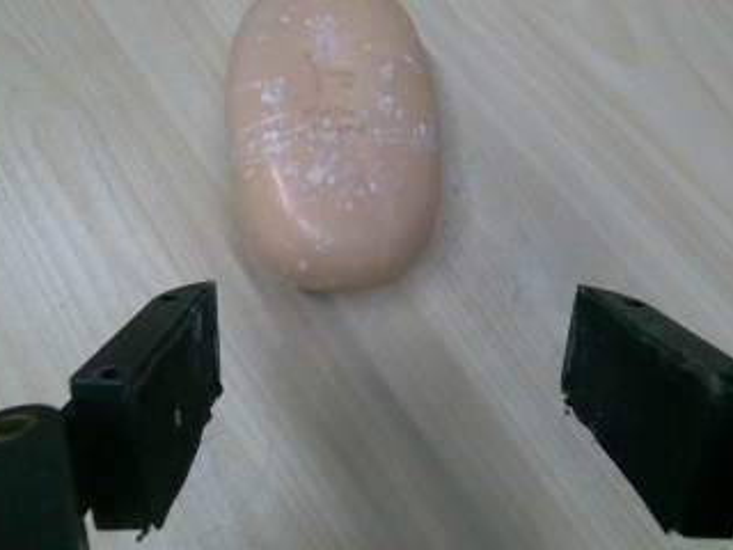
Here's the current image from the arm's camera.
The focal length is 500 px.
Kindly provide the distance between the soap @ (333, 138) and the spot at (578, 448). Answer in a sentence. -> The vector from the soap @ (333, 138) to the spot at (578, 448) has a length of 107 millimeters.
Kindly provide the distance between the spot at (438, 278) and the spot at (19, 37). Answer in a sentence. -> The vector from the spot at (438, 278) to the spot at (19, 37) has a length of 158 millimeters.
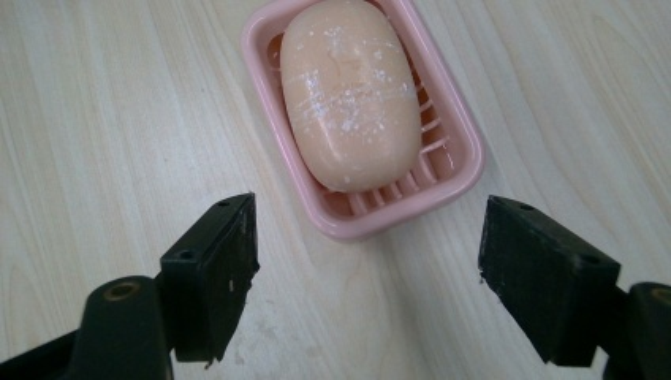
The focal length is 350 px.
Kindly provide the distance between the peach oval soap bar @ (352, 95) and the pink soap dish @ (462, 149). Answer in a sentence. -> The vector from the peach oval soap bar @ (352, 95) to the pink soap dish @ (462, 149) has a length of 55 millimeters.
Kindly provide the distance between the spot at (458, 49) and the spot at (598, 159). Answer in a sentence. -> The vector from the spot at (458, 49) to the spot at (598, 159) has a length of 92 millimeters.
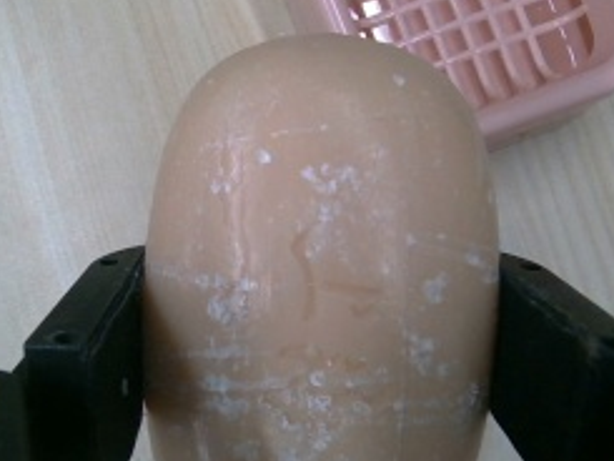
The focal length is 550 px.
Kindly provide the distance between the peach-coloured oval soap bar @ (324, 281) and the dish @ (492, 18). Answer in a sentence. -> The vector from the peach-coloured oval soap bar @ (324, 281) to the dish @ (492, 18) has a length of 132 millimeters.
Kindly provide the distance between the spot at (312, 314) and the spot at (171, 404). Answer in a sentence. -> The vector from the spot at (312, 314) to the spot at (171, 404) has a length of 26 millimeters.
